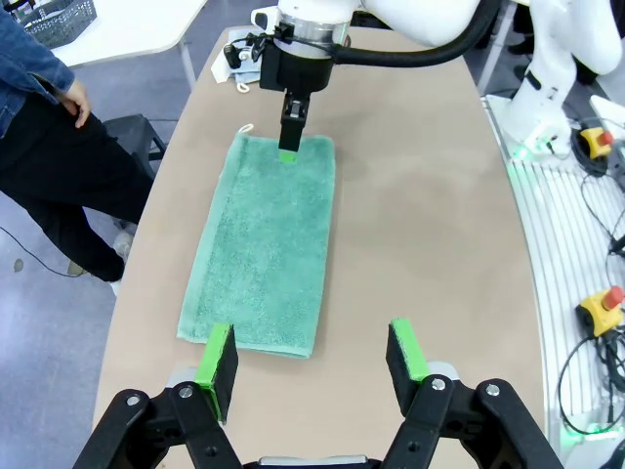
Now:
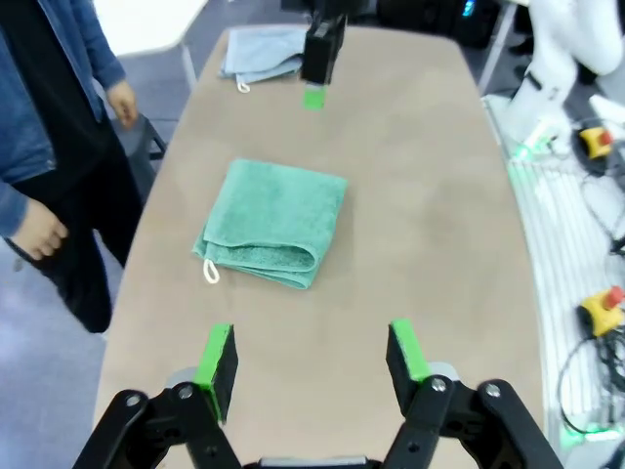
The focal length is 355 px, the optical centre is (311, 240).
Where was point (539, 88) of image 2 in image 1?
[538, 88]
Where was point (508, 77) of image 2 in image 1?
[508, 77]
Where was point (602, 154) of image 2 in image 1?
[602, 154]
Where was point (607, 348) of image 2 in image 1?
[607, 348]
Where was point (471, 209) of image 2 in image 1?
[470, 209]
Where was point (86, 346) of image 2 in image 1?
[86, 346]
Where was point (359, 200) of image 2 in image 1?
[359, 200]
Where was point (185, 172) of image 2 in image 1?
[184, 172]
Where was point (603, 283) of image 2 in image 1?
[603, 284]
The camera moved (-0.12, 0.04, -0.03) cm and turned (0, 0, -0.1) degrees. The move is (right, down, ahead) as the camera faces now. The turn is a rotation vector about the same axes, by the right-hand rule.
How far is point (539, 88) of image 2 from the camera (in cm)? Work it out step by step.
Same point in image 1: (538, 88)
Lens distortion: too large to triangulate
Depth by eye: about 63.2 cm
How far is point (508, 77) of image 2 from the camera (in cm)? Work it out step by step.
Same point in image 1: (508, 77)
Lens distortion: too large to triangulate
Depth by eye: about 206.0 cm
